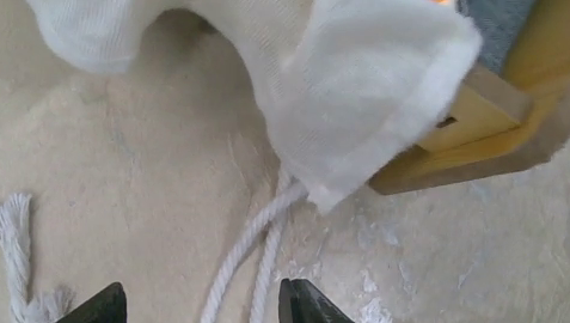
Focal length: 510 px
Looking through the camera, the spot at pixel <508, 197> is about 28.1 cm away.
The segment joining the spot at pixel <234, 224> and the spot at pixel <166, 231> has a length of 3.2 cm.
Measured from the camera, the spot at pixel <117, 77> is 23.4 cm away.
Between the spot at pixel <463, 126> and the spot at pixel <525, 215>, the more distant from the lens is the spot at pixel <525, 215>.
